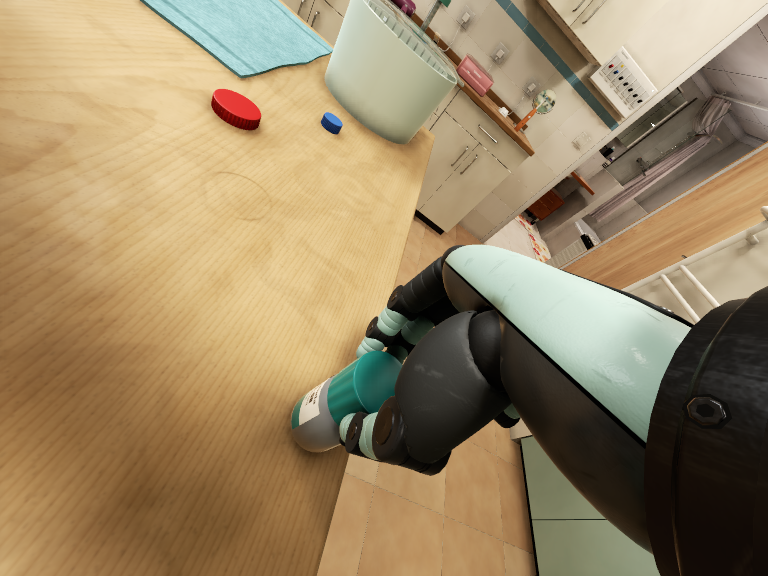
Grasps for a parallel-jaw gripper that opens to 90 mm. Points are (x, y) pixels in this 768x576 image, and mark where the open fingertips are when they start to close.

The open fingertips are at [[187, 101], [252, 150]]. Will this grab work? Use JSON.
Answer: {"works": false, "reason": "misses"}

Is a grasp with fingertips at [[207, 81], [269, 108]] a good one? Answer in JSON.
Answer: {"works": false, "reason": "misses"}

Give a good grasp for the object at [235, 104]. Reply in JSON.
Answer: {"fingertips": [[201, 96], [267, 128]]}

